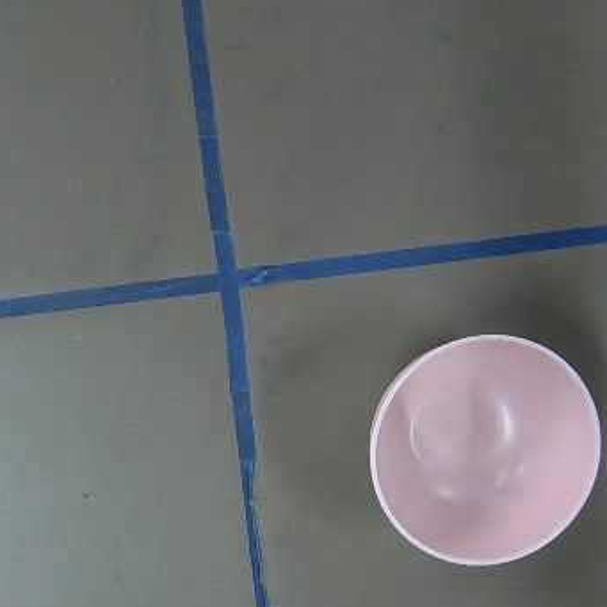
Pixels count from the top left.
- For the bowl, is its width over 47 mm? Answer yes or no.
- Yes
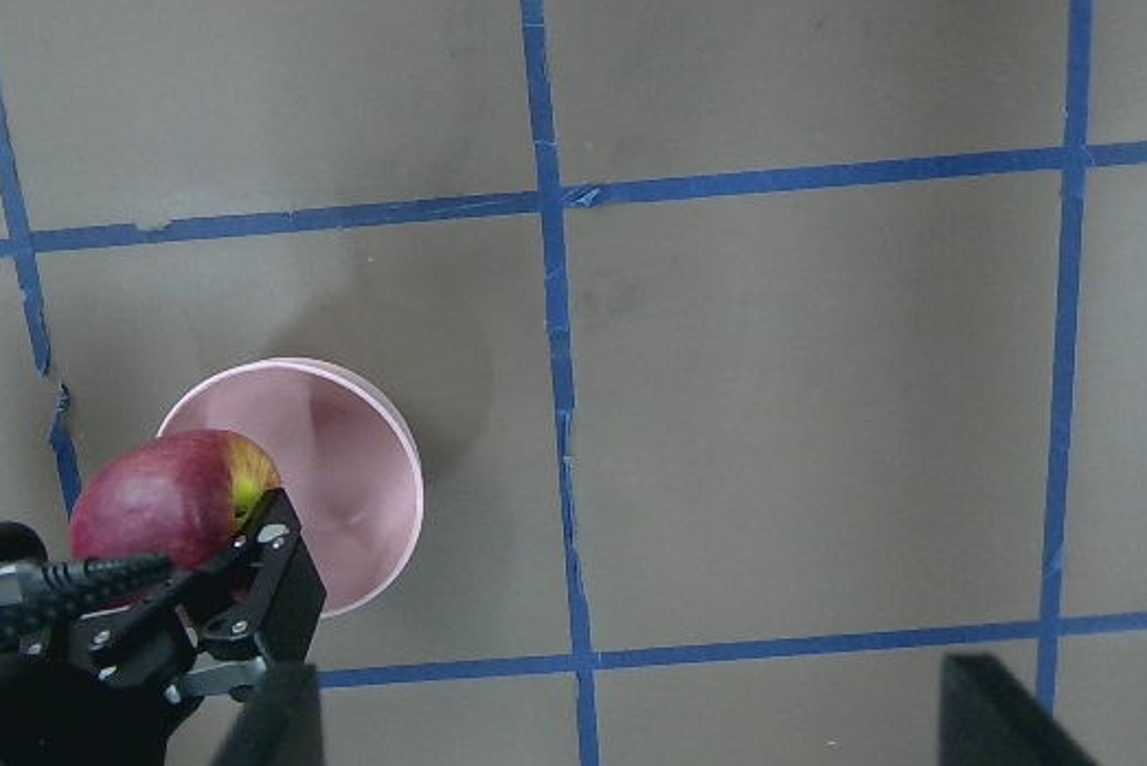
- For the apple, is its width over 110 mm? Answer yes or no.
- No
